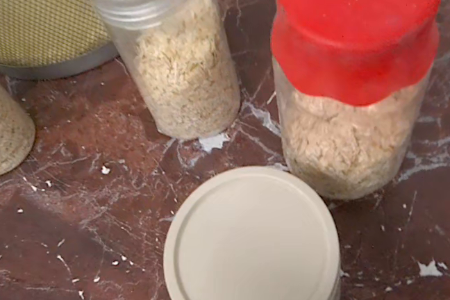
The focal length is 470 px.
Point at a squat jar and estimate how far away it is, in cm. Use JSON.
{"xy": [251, 265], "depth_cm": 20.2}
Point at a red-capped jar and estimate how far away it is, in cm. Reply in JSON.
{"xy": [356, 47], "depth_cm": 17.7}
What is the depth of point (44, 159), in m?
0.34
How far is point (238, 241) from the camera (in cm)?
20.7
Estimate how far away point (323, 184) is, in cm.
26.8
